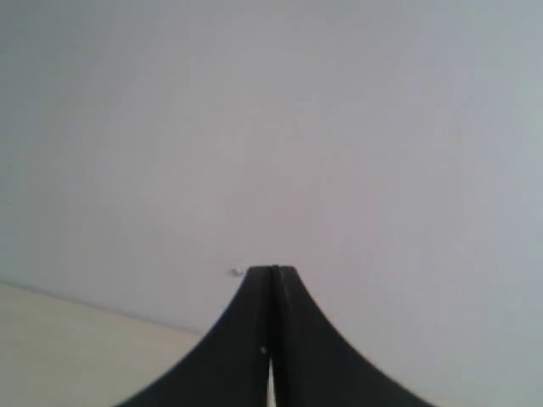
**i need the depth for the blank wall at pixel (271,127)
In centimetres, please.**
65.6 centimeters

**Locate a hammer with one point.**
Not in this picture

